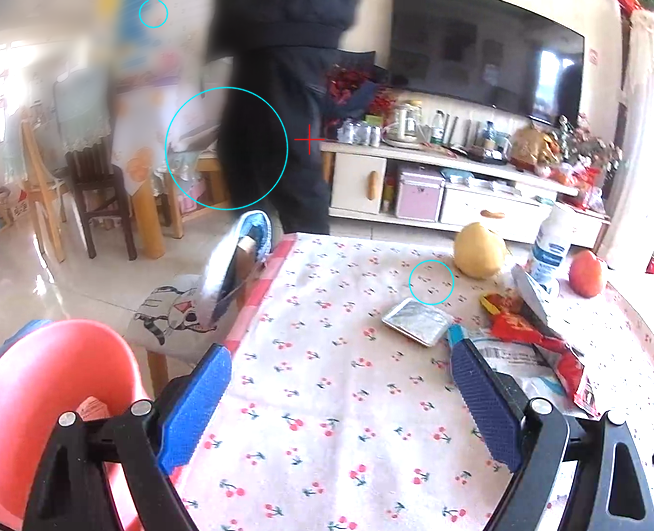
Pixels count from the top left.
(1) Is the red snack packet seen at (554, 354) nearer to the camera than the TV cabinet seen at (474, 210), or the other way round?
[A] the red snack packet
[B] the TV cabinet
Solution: A
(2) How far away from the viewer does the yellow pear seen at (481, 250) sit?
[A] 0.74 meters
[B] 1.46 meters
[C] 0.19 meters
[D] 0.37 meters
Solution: D
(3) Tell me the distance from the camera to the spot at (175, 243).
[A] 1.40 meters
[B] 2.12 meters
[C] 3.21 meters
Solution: A
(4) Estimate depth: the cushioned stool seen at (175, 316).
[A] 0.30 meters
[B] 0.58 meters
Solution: B
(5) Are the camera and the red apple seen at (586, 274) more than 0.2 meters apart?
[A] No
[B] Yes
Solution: B
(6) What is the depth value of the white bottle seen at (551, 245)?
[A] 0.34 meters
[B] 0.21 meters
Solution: A
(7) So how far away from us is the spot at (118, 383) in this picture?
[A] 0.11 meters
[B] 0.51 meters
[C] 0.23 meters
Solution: C
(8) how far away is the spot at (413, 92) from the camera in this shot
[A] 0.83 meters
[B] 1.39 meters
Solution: B
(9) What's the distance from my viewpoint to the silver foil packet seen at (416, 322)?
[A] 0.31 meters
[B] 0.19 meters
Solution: A
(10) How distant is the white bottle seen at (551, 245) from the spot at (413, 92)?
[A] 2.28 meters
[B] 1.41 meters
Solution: B
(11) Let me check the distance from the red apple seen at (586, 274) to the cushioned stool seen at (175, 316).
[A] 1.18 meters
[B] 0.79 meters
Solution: B
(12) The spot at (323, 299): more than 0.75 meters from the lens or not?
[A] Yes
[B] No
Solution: B
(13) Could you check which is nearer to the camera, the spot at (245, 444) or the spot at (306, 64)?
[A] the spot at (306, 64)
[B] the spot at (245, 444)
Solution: B
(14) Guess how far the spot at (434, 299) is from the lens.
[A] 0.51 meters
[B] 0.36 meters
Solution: B
